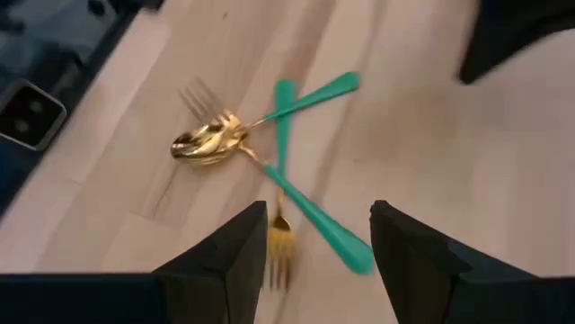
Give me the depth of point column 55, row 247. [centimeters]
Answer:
The range from the camera to point column 55, row 247 is 22.3 cm.
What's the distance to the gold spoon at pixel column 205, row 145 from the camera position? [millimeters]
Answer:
The range from the camera to the gold spoon at pixel column 205, row 145 is 235 mm.
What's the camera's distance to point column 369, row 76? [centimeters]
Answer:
In this image, the depth of point column 369, row 76 is roughly 27.8 cm.
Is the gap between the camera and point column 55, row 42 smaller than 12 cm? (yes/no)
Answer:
No
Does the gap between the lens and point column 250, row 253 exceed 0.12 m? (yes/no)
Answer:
No
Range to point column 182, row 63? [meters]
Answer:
From the lens, point column 182, row 63 is about 0.280 m away.
